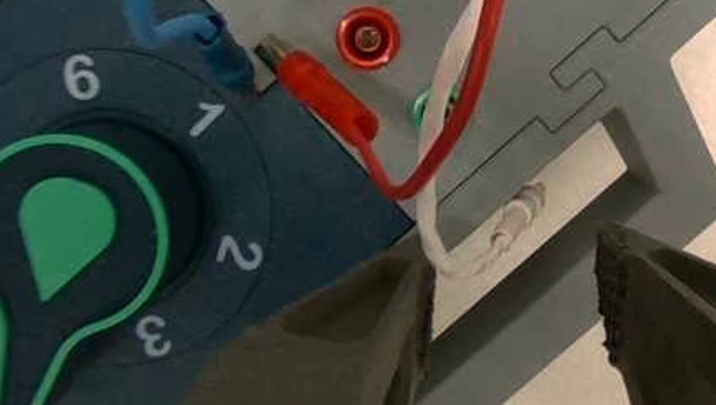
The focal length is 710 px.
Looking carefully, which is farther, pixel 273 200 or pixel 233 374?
pixel 273 200

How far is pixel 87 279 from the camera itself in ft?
0.514

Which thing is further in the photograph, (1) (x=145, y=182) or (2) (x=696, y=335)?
(1) (x=145, y=182)

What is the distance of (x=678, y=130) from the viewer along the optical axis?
0.502ft

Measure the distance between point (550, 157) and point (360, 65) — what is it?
4.8 centimetres

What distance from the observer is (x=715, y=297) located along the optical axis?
9.5 cm

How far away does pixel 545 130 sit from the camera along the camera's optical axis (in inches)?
6.20

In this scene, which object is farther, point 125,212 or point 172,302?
point 172,302

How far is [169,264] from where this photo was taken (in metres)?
0.157

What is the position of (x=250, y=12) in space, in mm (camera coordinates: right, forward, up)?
(-23, 160, 43)

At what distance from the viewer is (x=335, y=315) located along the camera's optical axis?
0.098 meters

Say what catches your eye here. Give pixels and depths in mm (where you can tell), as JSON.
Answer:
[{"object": "green teardrop knob", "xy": [62, 260], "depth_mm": 156}, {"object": "thin white jumper wire", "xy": [447, 74]}]

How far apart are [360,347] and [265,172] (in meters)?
0.086

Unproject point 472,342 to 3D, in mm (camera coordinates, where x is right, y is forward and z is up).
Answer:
(28, 174, -34)

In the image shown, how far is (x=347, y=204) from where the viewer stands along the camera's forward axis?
0.551 feet

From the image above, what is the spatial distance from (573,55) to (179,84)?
8.9cm

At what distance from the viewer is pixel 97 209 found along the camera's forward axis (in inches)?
6.02

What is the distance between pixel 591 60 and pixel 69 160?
0.111 m
